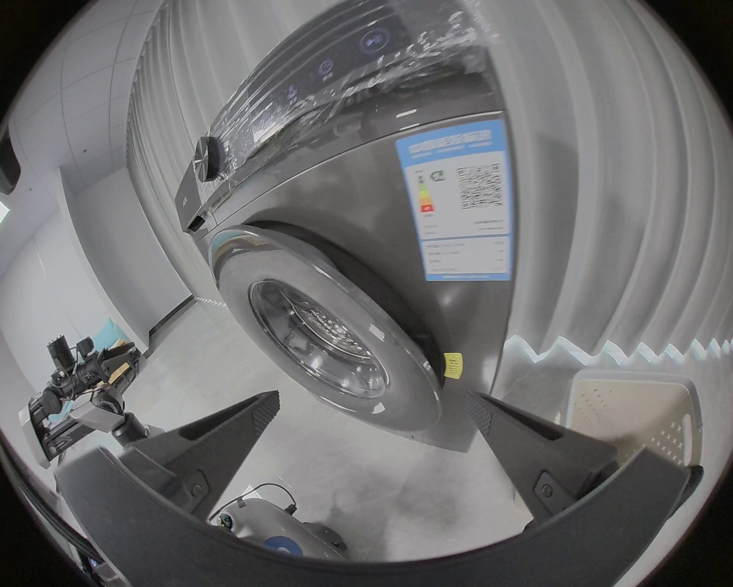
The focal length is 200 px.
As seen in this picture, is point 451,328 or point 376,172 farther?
point 451,328

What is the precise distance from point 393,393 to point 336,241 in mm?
227

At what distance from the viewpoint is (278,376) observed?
947mm

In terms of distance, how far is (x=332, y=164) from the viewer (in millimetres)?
136

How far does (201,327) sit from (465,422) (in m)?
2.58

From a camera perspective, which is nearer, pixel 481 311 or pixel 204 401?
pixel 481 311

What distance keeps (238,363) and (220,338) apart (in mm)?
555

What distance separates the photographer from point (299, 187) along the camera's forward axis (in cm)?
16.2

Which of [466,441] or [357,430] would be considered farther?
[357,430]

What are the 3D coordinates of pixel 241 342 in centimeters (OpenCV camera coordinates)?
(-94.1, 37.4, 132.3)

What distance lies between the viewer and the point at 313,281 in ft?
0.58

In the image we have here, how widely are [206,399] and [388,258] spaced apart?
1420 millimetres

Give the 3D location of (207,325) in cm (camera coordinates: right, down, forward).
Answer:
(-174.9, 35.4, 181.8)

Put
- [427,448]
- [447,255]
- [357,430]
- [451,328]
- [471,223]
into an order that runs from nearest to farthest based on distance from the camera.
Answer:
[471,223] < [447,255] < [451,328] < [427,448] < [357,430]

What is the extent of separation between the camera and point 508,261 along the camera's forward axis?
12.4 centimetres

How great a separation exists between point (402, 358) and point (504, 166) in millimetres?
172

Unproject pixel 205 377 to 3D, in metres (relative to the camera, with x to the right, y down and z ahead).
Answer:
(-1.138, 0.597, 1.098)

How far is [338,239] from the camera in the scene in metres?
0.18

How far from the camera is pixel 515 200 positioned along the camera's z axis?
3.93 inches

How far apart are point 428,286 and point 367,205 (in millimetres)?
84

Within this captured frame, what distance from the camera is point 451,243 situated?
0.14 meters

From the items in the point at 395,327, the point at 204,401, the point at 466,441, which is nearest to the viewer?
the point at 395,327

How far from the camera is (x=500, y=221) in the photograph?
111 mm
